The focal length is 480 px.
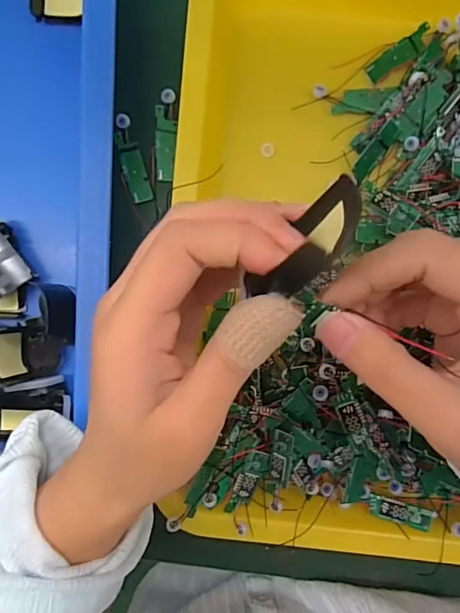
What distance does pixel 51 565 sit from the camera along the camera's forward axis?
0.190m

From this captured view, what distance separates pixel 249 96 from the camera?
0.286 m

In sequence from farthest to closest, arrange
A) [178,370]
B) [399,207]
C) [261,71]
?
1. [261,71]
2. [399,207]
3. [178,370]

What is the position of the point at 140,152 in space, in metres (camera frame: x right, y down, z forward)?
(-0.052, -0.092, 0.301)

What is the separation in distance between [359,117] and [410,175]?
0.148 ft

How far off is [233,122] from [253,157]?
0.074 feet

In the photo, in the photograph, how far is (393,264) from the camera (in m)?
0.150

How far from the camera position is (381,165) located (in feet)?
0.922

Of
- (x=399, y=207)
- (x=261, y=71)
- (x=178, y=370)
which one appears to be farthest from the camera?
(x=261, y=71)

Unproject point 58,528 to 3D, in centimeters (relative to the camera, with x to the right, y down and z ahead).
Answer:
(-6.7, 9.0, 19.1)

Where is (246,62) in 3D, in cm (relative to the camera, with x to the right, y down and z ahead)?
(1.2, -13.9, 28.3)

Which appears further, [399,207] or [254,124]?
[254,124]

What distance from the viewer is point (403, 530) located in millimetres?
257

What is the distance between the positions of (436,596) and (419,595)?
0.041 ft

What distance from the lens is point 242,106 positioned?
287 mm

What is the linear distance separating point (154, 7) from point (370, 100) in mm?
141

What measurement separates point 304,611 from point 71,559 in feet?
0.517

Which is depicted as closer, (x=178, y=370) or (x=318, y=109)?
(x=178, y=370)

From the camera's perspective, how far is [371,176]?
28.2 cm

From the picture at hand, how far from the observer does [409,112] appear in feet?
0.905

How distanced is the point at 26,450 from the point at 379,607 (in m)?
0.205

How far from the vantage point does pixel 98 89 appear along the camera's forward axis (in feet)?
0.861

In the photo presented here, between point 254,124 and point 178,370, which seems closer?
point 178,370
